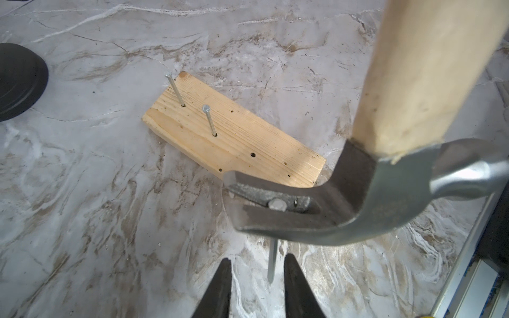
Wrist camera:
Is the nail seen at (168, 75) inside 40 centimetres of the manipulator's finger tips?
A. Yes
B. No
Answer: A
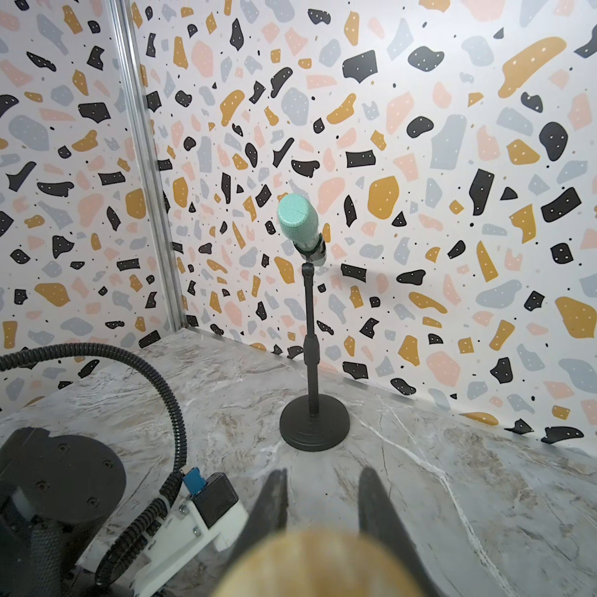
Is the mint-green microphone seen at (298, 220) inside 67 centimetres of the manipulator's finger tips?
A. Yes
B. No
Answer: A
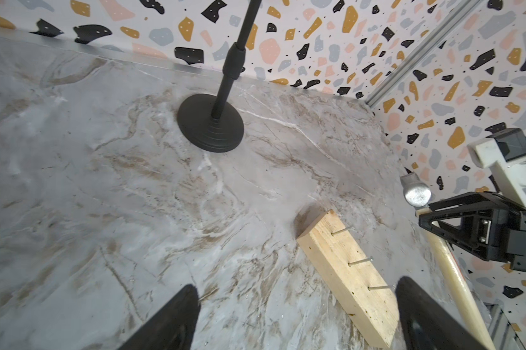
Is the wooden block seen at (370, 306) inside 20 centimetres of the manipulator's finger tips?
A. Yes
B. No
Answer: B
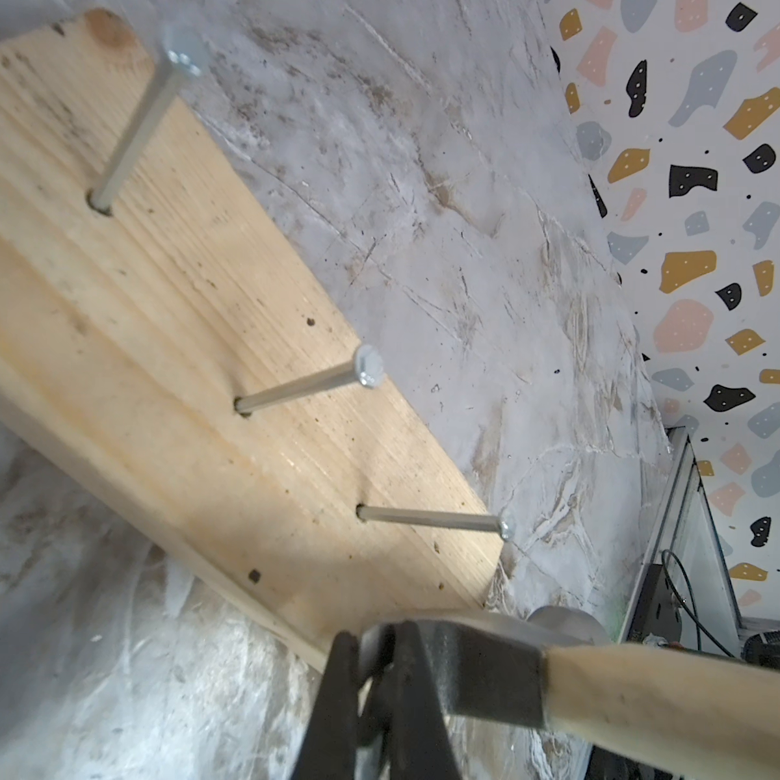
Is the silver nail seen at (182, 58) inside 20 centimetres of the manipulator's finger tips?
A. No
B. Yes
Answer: B
